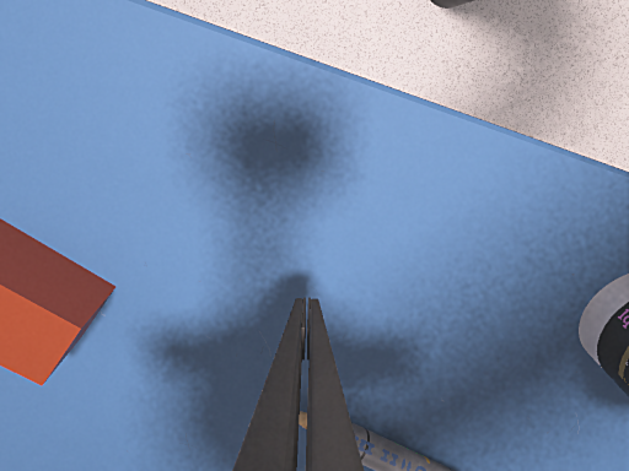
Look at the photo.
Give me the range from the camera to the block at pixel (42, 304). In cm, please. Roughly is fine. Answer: About 17 centimetres
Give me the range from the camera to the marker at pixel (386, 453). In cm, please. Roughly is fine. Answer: About 23 centimetres
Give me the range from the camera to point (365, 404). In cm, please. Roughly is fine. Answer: About 23 centimetres
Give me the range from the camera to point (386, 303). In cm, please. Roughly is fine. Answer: About 21 centimetres
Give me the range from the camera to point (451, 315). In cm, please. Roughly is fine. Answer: About 21 centimetres
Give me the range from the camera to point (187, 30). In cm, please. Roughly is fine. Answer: About 16 centimetres
